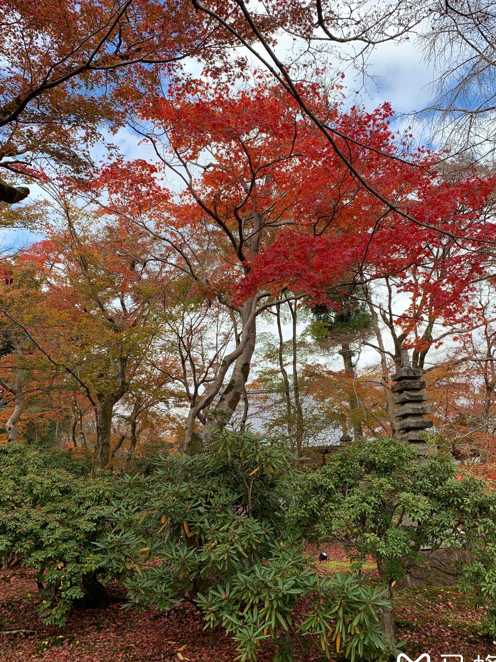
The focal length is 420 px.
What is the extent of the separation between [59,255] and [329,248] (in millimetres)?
7496

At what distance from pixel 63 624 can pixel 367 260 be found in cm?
648

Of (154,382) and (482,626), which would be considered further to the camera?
(154,382)

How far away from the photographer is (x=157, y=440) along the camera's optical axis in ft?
40.4

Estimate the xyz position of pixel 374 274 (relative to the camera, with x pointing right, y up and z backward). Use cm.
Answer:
(263, 118, -872)

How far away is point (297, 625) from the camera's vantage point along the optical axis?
358 cm

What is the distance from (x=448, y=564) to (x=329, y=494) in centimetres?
262

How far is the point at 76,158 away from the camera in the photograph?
5644mm

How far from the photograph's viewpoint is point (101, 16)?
445 cm

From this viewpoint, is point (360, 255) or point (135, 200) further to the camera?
point (135, 200)

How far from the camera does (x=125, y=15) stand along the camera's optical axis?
4279 millimetres

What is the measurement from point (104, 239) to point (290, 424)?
23.0 feet

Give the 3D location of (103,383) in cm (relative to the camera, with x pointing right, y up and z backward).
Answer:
(-294, -107, -873)

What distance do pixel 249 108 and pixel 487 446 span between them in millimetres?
7621

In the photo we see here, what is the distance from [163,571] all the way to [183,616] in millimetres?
1579

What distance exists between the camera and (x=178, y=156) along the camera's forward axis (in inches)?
289

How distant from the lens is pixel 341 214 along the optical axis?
784 cm

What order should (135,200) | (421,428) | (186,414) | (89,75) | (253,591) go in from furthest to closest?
(186,414) > (135,200) > (421,428) > (89,75) > (253,591)

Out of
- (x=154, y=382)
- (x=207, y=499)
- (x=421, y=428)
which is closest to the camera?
(x=207, y=499)

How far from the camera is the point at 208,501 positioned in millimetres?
4220

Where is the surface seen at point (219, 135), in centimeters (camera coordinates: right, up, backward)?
(-45, 313, -673)

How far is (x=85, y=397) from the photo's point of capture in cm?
1207

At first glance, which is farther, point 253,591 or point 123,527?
point 123,527
